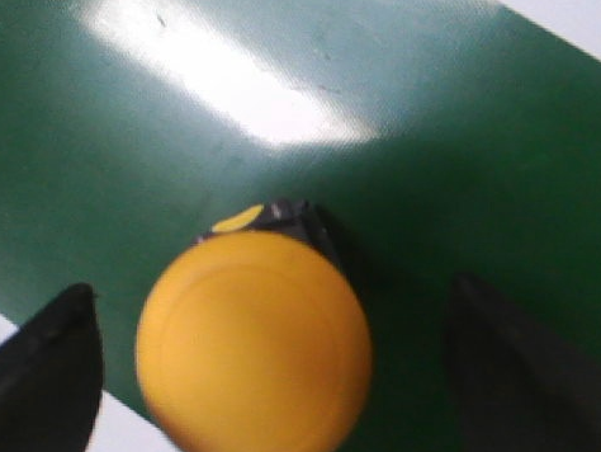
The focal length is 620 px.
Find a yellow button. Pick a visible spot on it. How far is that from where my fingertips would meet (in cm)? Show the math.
Where the fingertips would meet: at (282, 328), depth ≈ 11.7 cm
Yellow button: at (255, 356), depth ≈ 9.5 cm
Ahead = object depth − fingertip depth = 9.5 − 11.7 = -2.2 cm
Right of the fingertips ≈ -0.5 cm
Down from the fingertips ≈ -0.2 cm
Distance = √(ahead² + right² + down²) = √((-2.2)² + (-0.5)² + (-0.2)²) = 2.3 cm
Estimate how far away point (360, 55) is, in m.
0.172
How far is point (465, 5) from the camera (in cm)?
16.9
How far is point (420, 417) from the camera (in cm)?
16.8
